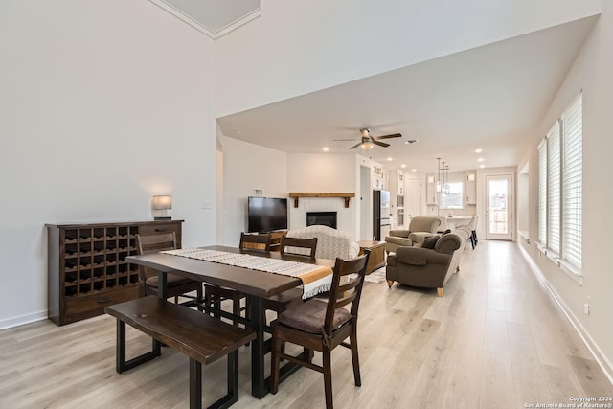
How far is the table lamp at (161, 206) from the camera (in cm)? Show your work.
Edges: (161, 195), (161, 220)
True span ≈ 34.8 cm
Span in the image = 220 - 195 = 25 px
Focal length ≈ 290 px
Distance = focal length · true span / span in the image = 290 · 34.8 / 25 = 403.7 cm
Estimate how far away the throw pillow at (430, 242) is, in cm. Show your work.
Edges: (421, 246), (439, 236)
True span ≈ 32.2 cm
Span in the image = √((439 - 421)² + (246 - 236)²) = 21 px
Distance = focal length · true span / span in the image = 290 · 32.2 / 21 = 444.7 cm
